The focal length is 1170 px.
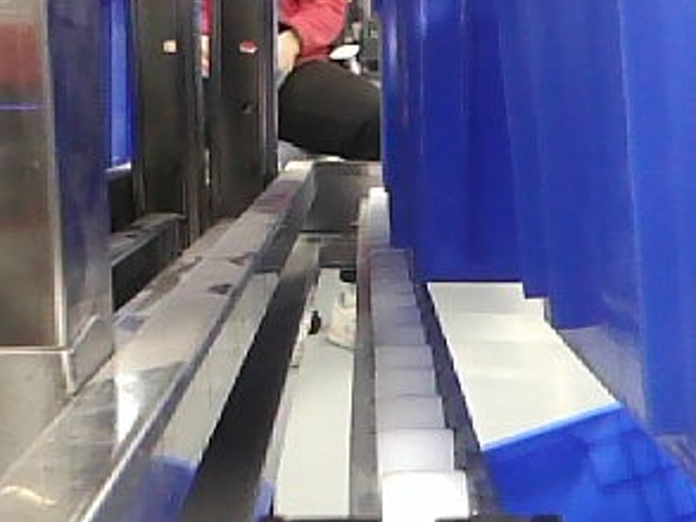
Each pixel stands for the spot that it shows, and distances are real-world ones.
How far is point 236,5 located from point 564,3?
629mm

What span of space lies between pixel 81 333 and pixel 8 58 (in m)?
0.07

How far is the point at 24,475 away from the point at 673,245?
0.510ft

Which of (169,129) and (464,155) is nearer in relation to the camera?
(464,155)

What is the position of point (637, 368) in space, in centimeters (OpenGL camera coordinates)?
(8.0, -3.0, -32.7)

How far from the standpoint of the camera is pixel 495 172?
0.57 meters

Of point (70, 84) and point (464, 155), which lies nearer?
point (70, 84)

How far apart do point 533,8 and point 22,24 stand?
190 millimetres

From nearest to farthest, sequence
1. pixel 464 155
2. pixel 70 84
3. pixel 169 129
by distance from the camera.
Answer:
1. pixel 70 84
2. pixel 464 155
3. pixel 169 129

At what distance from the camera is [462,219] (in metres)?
0.59

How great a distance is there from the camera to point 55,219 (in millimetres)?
279

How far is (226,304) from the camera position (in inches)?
14.95

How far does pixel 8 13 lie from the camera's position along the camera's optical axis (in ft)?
0.85

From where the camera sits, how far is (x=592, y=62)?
1.128ft

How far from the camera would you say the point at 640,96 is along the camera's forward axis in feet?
0.94

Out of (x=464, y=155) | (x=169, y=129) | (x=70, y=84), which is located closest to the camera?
(x=70, y=84)

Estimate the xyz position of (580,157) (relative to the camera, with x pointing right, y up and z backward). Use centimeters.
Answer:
(7.3, 3.2, -36.8)

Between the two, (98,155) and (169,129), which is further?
(169,129)

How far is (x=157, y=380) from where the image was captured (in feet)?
0.91

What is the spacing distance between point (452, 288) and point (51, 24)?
0.38m

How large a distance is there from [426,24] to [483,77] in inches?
1.46

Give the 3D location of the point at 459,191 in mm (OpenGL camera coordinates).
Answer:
(56, 35, -589)

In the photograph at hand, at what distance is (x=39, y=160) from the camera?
0.27 m
